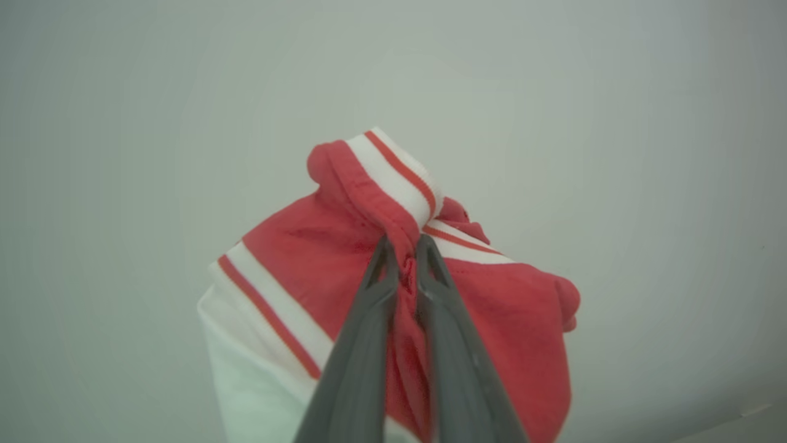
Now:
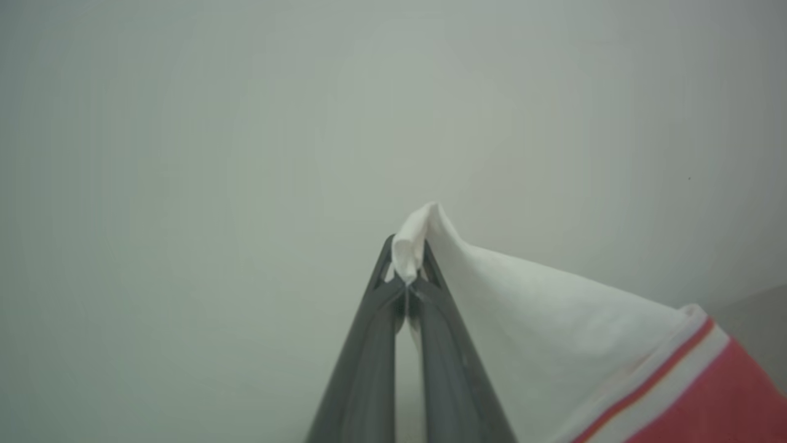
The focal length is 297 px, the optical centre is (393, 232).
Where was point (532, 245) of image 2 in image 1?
[588, 318]
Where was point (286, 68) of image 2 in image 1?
[326, 89]
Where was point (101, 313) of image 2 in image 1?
[90, 352]
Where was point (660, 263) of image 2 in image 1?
[720, 345]
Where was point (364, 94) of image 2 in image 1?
[417, 129]
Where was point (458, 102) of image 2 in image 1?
[526, 148]
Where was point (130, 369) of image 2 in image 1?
[120, 414]
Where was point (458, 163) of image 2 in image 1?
[518, 220]
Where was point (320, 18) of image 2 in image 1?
[373, 30]
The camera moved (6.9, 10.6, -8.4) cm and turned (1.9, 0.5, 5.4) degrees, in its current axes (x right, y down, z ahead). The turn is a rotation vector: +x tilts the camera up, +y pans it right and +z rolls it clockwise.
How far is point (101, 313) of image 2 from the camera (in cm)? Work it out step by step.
Same point in image 1: (90, 352)
Lens distortion: too large to triangulate
Estimated depth ≈ 53.0 cm
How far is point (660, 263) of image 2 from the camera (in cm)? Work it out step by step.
Same point in image 1: (720, 345)
Lens distortion: too large to triangulate
Estimated depth ≈ 60.4 cm
